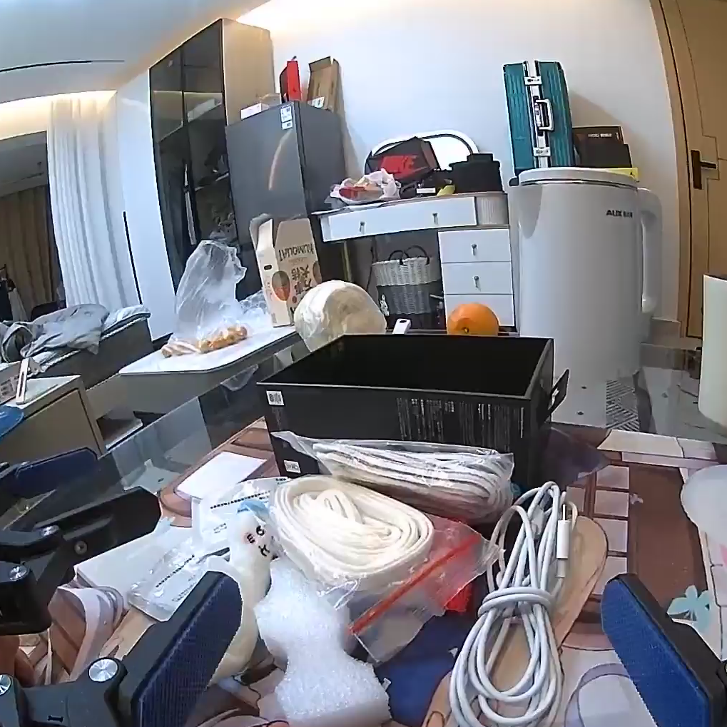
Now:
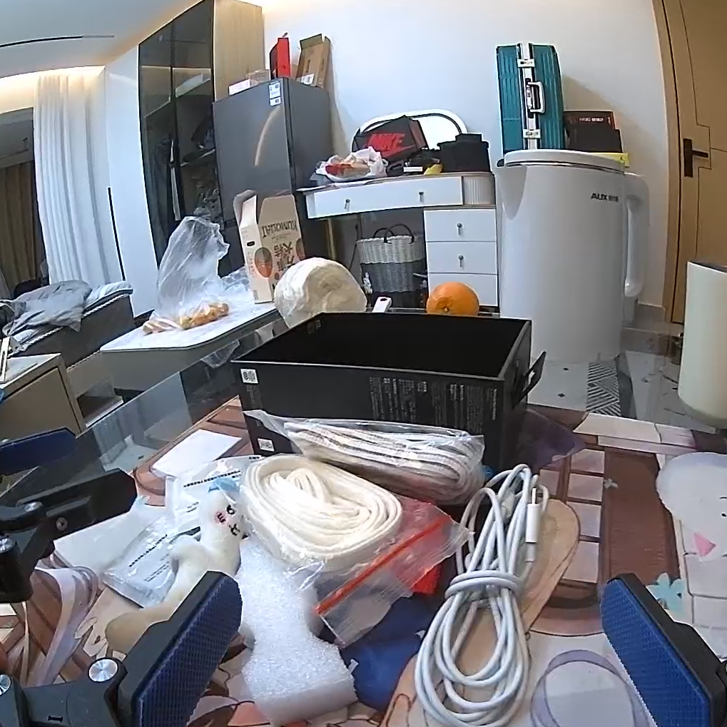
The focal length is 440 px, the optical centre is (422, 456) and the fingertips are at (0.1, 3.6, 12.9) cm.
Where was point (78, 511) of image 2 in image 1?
[98, 534]
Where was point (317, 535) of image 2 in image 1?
[350, 555]
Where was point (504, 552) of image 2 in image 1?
[535, 568]
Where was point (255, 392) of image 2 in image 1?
[281, 413]
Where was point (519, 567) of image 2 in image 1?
[551, 583]
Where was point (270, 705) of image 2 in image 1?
[302, 723]
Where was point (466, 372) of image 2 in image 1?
[492, 392]
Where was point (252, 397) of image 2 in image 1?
[279, 419]
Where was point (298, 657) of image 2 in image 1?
[332, 676]
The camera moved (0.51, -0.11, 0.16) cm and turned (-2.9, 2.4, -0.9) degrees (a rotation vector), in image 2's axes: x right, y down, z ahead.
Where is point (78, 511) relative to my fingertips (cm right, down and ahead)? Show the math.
In image 1: (98, 534)
Lens distortion: too large to triangulate
Estimated depth: about 12.5 cm
Right of the camera: about -12.8 cm
Down from the camera: about 2.1 cm
From the fingertips = (right, down, depth) - fingertips = (-12.8, 2.1, 12.5) - (0.1, 3.6, 12.9) = (-12.9, -1.5, -0.4) cm
If I closed now, would that point be between the fingertips? no
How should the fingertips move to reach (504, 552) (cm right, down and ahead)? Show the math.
In image 1: (535, 568)
Lens distortion: small
With the camera's turn undone = (535, 568) rotated by (2.9, -2.4, 0.9) degrees = (513, 545)
Disparity in x = 513 - 504 = 9 px, too small to triangulate
Estimated depth: about 17.5 cm
Right of the camera = (x - centre x) * depth / focal length = (504 - 422) * 17.5 / 440 = 3.3 cm
Down from the camera = (y - centre y) * depth / focal length = (552 - 456) * 17.5 / 440 = 3.8 cm
From the fingertips = (right, down, depth) - fingertips = (3.3, 3.8, 17.5) - (0.1, 3.6, 12.9) = (3.2, 0.2, 4.6) cm
If I closed now, would that point be between the fingertips? no
